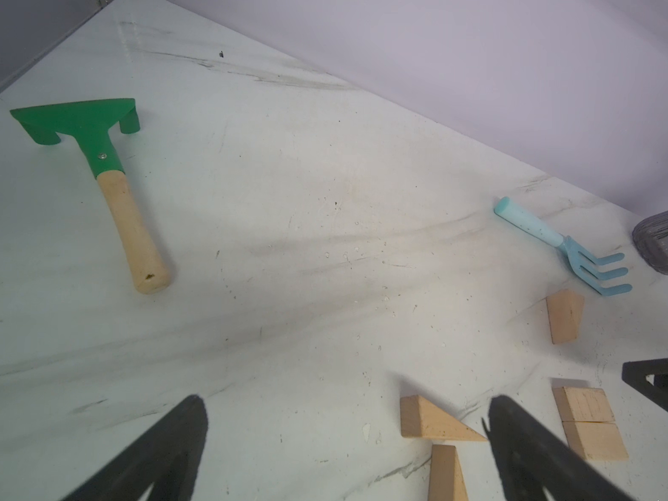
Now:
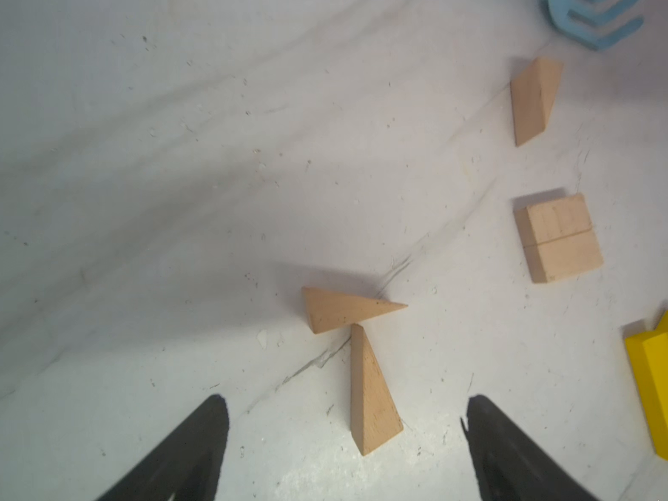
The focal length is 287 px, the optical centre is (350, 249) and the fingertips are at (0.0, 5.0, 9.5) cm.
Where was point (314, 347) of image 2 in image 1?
[402, 455]
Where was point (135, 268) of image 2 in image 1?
[294, 340]
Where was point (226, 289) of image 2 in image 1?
[349, 379]
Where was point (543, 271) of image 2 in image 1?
[582, 446]
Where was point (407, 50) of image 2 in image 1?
[481, 257]
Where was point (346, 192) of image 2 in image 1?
[437, 336]
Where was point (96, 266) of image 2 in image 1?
[270, 329]
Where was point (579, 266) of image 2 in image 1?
[609, 452]
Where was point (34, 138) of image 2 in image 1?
[261, 235]
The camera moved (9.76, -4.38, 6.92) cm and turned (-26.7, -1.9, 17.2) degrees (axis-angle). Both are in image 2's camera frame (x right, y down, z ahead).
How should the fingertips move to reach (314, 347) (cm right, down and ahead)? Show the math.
Same point in image 1: (402, 455)
Lens distortion: small
Corrected for the turn = (402, 455) rotated by (26.7, 1.9, -17.2) degrees = (434, 276)
Shift in x = 434 - 314 = 120 px
Pixels from centre = 434 - 350 = 84 px
Depth = (focal length · move right - pixels from centre · move ahead) / shift = (287 · 9.76 - 84 · 6.92) / 120 = (2801.12 - 581.28) / 120 = 2219.84 / 120 = 18.5 cm
Right of the camera ≈ -2.4 cm
Down from the camera ≈ 5.9 cm
From the fingertips = (right, down, depth) - fingertips = (-2.4, 5.9, 18.5) - (0.0, 5.0, 9.5) = (-2.4, 0.9, 9.0) cm
Is that point where the fingertips would close? no
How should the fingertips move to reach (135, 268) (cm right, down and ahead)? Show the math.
Same point in image 1: (294, 340)
Lens distortion: small
Corrected for the turn = (294, 340) rotated by (26.7, 1.9, -17.2) degrees = (314, 215)
Shift in x = 314 - 135 = 179 px
Pixels from centre = 314 - 350 = -36 px
Depth = (focal length · move right - pixels from centre · move ahead) / shift = (287 · 9.76 - (-36) · 6.92) / 179 = (2801.12 - (-249.12)) / 179 = 3050.24 / 179 = 17.0 cm
Right of the camera = (x - centre x) · depth / focal length = (135 - 350) · 17.0 / 287 = -12.7 cm
Down from the camera = (y - centre y) · depth / focal length = (268 - 249) · 17.0 / 287 = 1.1 cm
From the fingertips = (right, down, depth) - fingertips = (-12.7, 1.1, 17.0) - (0.0, 5.0, 9.5) = (-12.7, -3.9, 7.5) cm
Is that point where the fingertips would close? no
